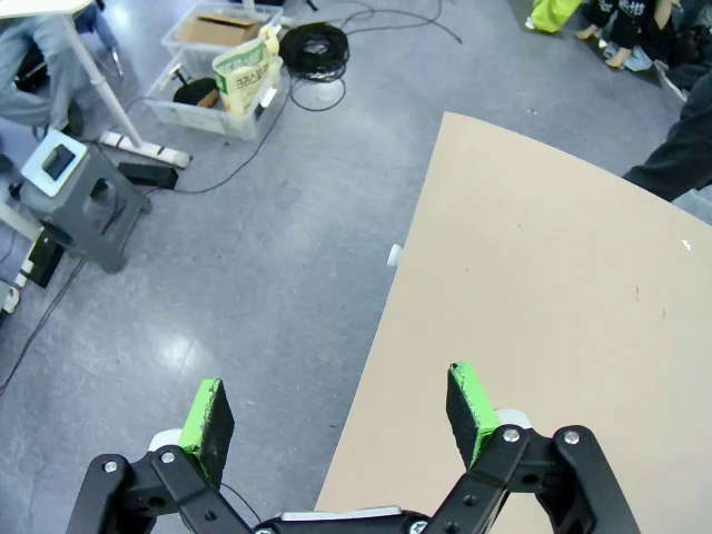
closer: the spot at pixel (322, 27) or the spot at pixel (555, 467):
the spot at pixel (555, 467)
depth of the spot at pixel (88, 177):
4 feet
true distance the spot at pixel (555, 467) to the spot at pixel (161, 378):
5 feet
